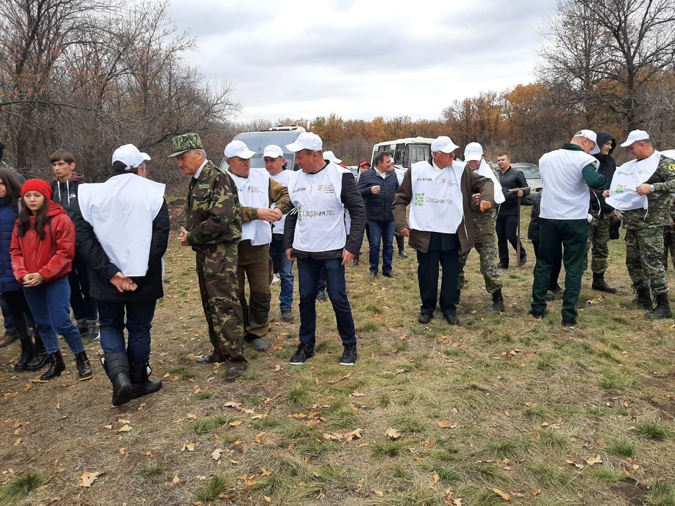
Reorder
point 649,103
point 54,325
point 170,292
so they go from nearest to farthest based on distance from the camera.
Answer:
point 54,325
point 170,292
point 649,103

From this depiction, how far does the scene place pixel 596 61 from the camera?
2217 cm

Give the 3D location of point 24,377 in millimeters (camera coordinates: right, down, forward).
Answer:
(-3071, 1219, 4742)

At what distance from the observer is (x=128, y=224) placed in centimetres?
371

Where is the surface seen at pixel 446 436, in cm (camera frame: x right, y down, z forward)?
(76, 128, 337)

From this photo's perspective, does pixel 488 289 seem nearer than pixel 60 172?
No

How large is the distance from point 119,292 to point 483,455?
9.57 feet

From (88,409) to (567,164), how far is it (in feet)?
17.4

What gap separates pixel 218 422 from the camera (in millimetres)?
3650

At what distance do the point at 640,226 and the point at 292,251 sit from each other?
4206mm

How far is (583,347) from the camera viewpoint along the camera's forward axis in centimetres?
485

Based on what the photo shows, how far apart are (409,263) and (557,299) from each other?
3.20m

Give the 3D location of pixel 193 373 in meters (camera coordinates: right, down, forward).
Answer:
(-1.37, 1.14, 4.58)

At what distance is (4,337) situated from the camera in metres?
5.61

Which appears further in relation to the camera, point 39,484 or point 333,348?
point 333,348

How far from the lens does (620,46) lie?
71.5 ft

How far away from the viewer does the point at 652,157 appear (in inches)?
220

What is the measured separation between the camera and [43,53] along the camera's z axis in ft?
40.4

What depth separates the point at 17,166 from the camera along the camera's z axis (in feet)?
40.1

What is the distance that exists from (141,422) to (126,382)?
0.34 metres

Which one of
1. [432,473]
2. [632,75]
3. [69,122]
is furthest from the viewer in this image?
[632,75]

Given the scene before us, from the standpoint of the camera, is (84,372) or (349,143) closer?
(84,372)

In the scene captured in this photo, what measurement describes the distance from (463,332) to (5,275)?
15.6ft
